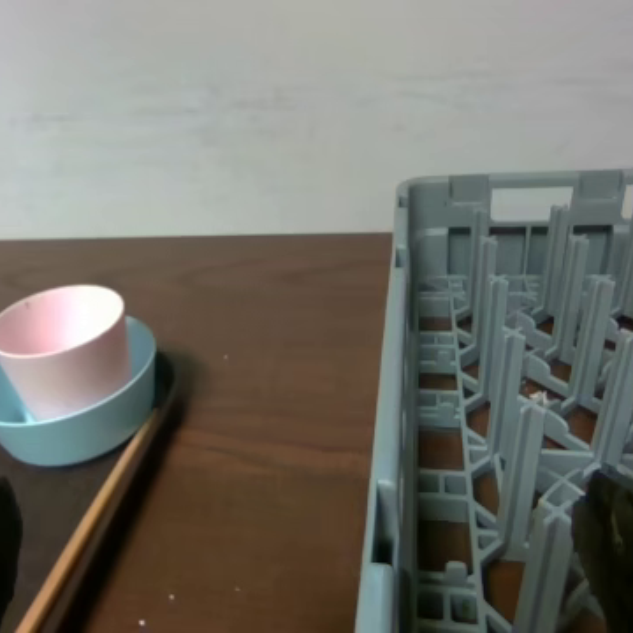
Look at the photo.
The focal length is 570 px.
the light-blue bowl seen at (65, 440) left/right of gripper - Left.
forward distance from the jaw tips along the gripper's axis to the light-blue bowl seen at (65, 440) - 0.19 metres.
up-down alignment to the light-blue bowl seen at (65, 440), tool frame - Down: 0.13 metres.
